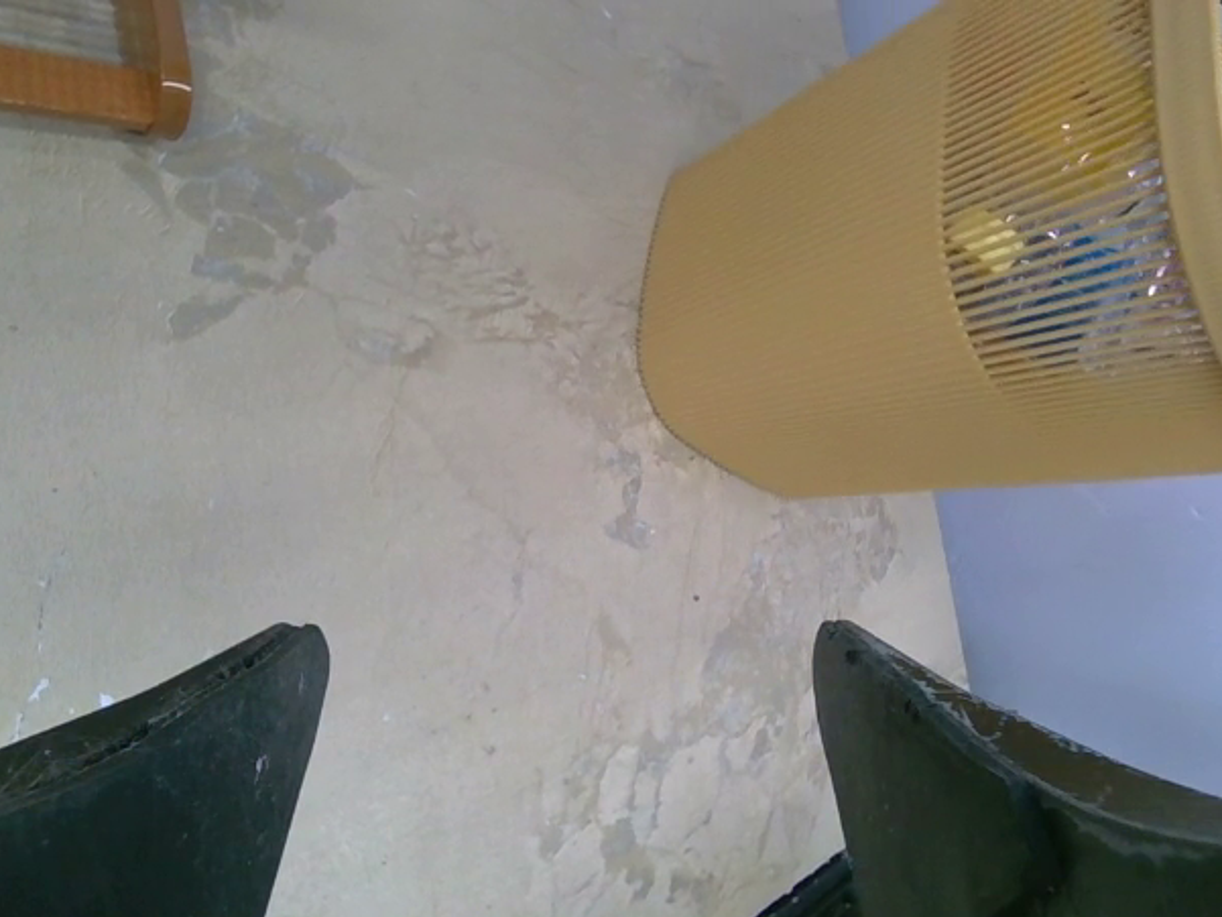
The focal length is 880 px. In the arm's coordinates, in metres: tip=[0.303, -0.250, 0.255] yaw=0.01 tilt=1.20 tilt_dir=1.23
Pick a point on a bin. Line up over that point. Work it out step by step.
Bin: pixel (954, 303)
Going straight down, the gripper lands at: (153, 668)
Error right in the image ≈ 0.229 m
Error up in the image ≈ 0.146 m
Image right, in the arm's axes = (cos(yaw), sin(yaw)) = (cos(0.01), sin(0.01)) = (1.000, 0.010)
Image up, in the arm's axes = (-sin(yaw), cos(yaw)) = (-0.010, 1.000)
Move = error right × image right + error up × image up = 0.229 × (1.000, 0.010) + 0.146 × (-0.010, 1.000) = (0.228, 0.148) m
New position = tip + move = (0.303, -0.250) + (0.228, 0.148) = (0.531, -0.102) m
Distance to move = √(0.228² + 0.148²) = 0.272 m
Lined up before the move (within 0.02 m)? 0.272 ≥ 0.02, so no
